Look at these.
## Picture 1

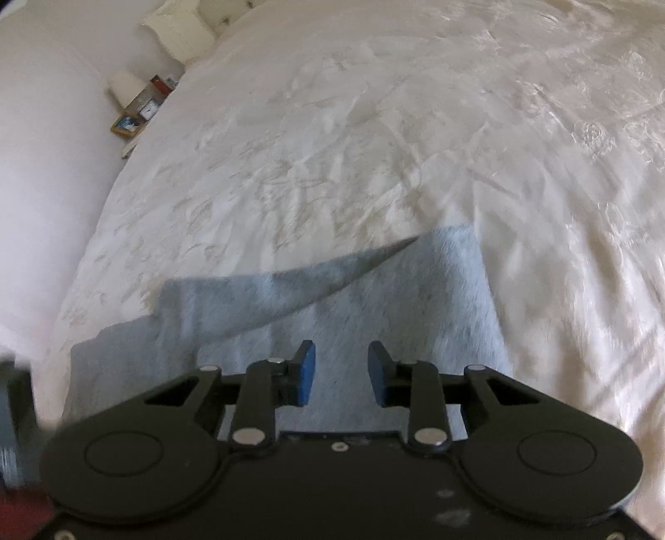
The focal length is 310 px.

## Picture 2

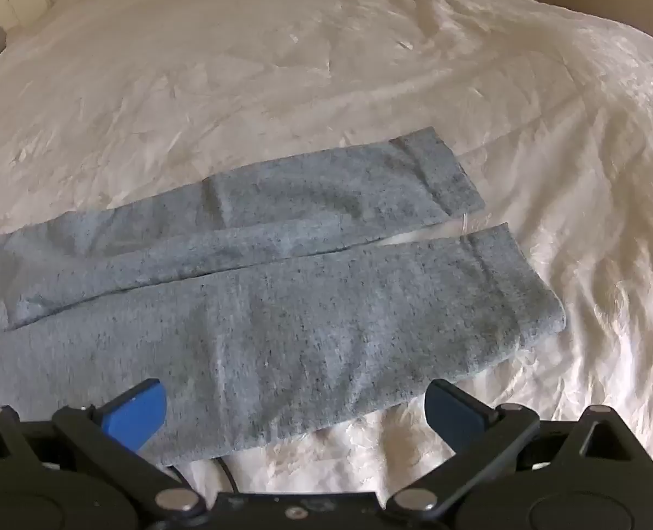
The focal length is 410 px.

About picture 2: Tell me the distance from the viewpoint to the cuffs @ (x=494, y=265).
34.8 centimeters.

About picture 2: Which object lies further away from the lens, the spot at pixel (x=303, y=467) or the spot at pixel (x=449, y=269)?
The spot at pixel (x=449, y=269).

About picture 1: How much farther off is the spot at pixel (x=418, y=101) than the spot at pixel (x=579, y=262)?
14.3 centimeters.

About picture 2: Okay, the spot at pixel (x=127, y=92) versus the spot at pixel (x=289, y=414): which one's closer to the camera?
The spot at pixel (x=289, y=414).

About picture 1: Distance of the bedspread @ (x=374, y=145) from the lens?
32.8 centimeters.

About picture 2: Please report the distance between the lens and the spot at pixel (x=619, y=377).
27.8 centimeters.

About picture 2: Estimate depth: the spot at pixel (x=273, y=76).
55.5 centimeters.

